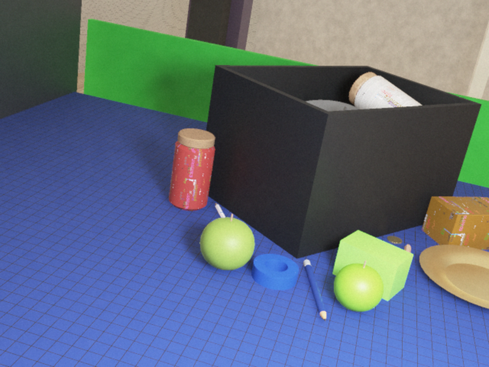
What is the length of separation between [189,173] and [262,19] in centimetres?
473.3

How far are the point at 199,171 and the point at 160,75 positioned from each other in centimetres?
64.7

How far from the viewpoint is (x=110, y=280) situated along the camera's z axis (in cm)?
74.5

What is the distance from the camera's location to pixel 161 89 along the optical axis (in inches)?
60.04

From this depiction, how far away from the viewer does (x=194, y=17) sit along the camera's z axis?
3010mm

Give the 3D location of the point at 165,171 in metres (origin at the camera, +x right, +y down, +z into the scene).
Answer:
(-0.146, -0.022, 1.103)

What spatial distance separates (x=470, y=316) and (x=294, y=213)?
274mm

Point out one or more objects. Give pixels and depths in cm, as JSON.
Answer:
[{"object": "pen", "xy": [315, 290], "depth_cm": 78.3}, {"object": "box", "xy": [458, 221], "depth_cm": 96.2}]

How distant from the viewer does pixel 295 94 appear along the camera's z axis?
109.5 centimetres

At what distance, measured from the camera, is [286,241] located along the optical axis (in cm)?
88.6

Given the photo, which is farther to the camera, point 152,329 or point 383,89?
point 383,89

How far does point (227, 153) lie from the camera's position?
38.35 inches

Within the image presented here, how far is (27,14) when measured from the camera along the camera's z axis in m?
1.228

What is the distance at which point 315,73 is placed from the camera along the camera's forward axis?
1.107m

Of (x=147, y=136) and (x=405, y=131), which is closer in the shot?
(x=405, y=131)

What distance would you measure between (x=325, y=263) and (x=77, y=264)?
0.350 metres

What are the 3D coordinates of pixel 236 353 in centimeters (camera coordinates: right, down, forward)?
(-0.9, 18.5, 65.3)

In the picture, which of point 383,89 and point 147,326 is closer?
point 147,326
